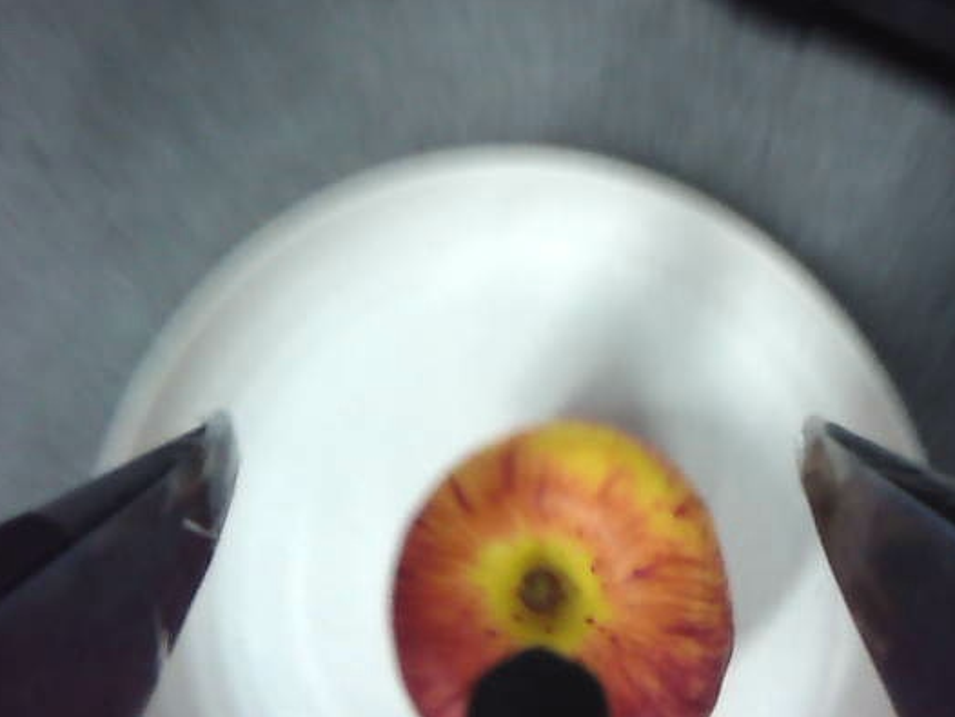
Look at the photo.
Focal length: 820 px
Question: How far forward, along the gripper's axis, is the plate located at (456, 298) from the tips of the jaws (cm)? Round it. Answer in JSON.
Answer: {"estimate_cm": 9}

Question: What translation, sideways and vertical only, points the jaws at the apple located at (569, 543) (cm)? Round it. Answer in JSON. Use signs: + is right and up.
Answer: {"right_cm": 1, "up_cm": -2}

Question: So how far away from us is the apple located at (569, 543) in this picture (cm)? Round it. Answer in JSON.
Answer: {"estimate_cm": 15}

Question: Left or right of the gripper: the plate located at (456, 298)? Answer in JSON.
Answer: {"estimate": "left"}

